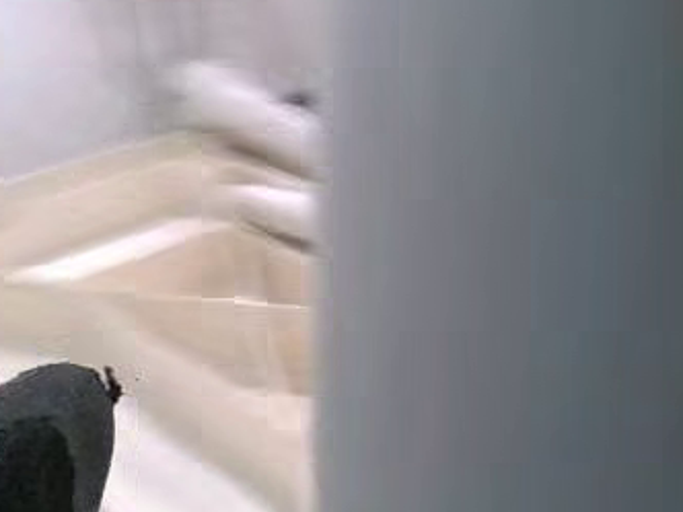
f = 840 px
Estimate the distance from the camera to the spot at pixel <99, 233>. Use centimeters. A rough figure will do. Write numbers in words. Forty-six centimetres.
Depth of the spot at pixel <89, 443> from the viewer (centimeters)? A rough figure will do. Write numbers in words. Nine centimetres.
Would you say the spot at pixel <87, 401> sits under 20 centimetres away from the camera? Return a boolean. True
